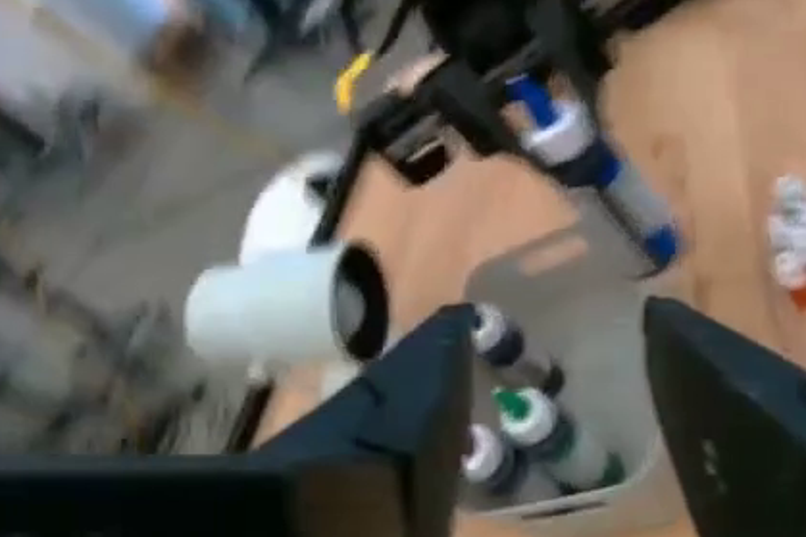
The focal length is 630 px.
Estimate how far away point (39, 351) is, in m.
3.011
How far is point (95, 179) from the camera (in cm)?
482.2
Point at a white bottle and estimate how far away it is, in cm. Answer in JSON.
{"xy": [553, 439], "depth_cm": 35.8}
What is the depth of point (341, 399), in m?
0.070
